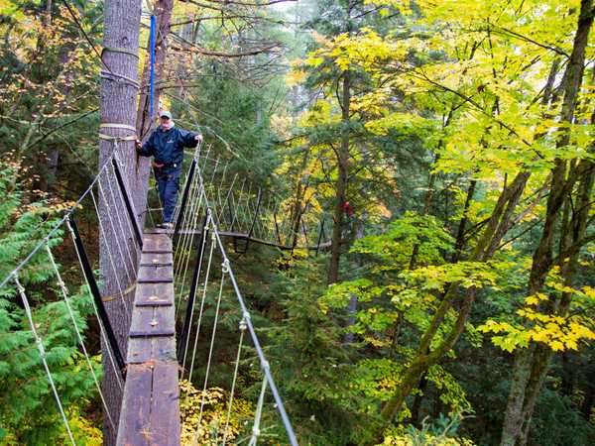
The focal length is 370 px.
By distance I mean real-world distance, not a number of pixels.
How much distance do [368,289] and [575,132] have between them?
456cm

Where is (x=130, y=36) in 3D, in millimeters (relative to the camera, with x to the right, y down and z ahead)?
(-1438, -1608, 3188)

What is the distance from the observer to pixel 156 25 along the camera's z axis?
4215mm

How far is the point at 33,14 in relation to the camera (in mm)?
6762

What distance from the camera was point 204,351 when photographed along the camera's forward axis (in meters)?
7.90

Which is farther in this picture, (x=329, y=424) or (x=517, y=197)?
(x=517, y=197)

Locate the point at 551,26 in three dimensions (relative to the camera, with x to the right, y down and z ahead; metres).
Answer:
(2.70, -2.09, 3.93)

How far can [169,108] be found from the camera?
809 centimetres

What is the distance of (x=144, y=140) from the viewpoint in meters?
4.15

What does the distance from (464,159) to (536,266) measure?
1505 millimetres

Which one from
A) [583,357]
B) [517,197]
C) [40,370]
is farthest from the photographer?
[583,357]

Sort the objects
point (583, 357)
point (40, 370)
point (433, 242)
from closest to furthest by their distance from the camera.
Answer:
point (40, 370) → point (433, 242) → point (583, 357)

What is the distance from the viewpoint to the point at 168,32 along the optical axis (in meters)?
4.36

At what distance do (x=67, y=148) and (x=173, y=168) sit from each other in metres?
4.54

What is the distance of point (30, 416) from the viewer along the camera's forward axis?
3.08m

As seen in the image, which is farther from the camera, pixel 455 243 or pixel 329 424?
pixel 455 243

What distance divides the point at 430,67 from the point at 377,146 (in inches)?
118

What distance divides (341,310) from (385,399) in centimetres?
311

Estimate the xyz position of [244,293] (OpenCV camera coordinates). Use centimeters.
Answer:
(-117, 157, 820)

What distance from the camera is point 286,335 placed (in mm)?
3930

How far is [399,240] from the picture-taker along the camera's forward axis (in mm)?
7570

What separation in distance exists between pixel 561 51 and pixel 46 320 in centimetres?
572
